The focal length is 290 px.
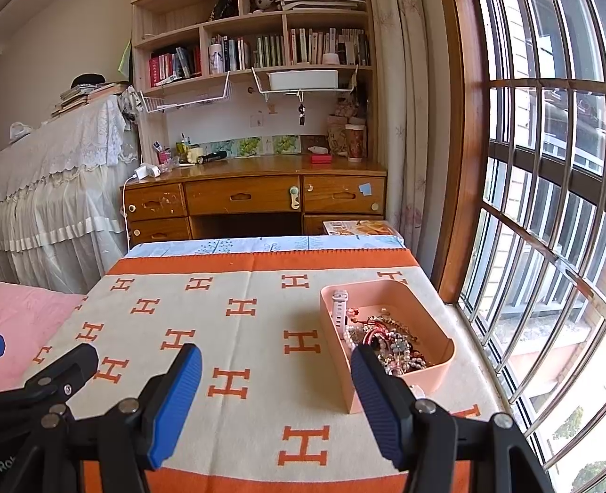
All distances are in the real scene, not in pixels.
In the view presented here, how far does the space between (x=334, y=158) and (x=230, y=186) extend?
0.523 m

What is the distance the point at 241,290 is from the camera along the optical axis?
0.474 meters

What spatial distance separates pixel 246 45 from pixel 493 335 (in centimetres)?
165.7

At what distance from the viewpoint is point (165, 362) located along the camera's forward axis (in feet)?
1.049

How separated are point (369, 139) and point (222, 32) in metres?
0.933

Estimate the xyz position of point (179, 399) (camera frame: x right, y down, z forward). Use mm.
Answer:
(-44, 55, 86)

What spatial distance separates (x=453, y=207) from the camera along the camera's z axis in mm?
847

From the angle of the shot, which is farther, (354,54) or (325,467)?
(354,54)

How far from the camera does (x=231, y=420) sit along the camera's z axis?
0.251 meters

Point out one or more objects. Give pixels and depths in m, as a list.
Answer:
- pink tray (439, 374): 0.259 m

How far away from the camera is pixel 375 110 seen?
45.91 inches

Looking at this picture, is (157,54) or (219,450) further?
(157,54)

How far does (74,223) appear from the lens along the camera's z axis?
1086mm

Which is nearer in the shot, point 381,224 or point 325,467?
point 325,467

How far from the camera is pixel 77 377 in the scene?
93 mm

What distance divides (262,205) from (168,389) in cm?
110.0

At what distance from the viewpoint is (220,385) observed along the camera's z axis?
0.293m

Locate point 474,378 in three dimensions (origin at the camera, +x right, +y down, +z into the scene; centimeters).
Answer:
(21.7, 15.4, 28.2)
